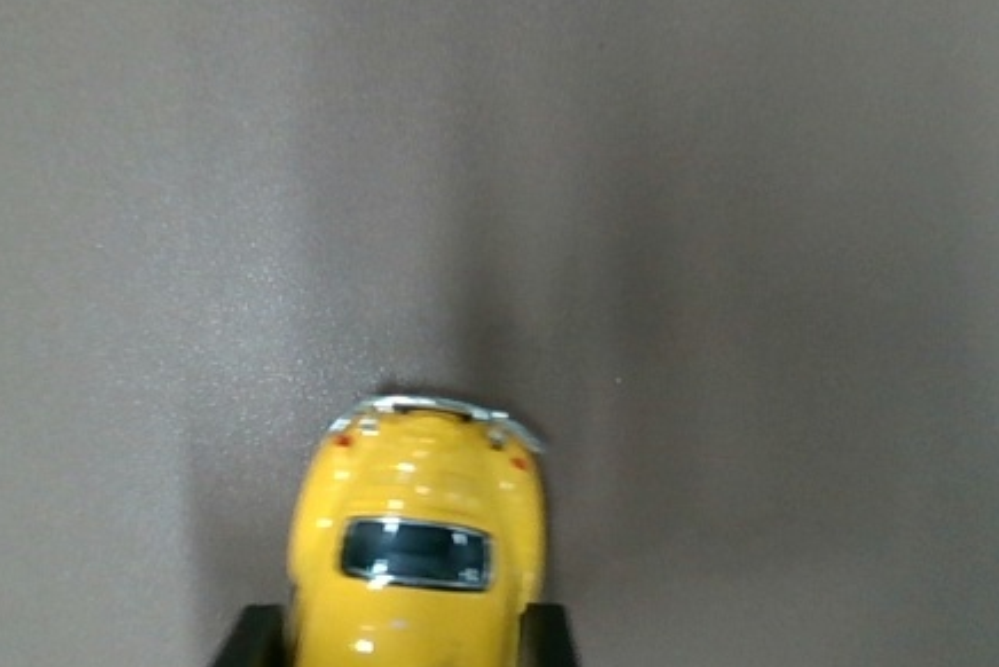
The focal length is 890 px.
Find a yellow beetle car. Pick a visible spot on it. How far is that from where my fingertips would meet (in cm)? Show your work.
Where the fingertips would meet: pixel (405, 653), depth ≈ 16.4 cm
Yellow beetle car: pixel (420, 512), depth ≈ 14.8 cm
Ahead = object depth - fingertip depth = 14.8 - 16.4 = -1.6 cm
Right of the fingertips ≈ 0.4 cm
Down from the fingertips ≈ -3.0 cm
Straight-line distance = √(ahead² + right² + down²) = √((-1.6)² + 0.4² + (-3.0)²) = 3.4 cm
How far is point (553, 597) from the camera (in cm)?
17.3
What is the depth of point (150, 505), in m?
0.172
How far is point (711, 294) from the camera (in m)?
0.169
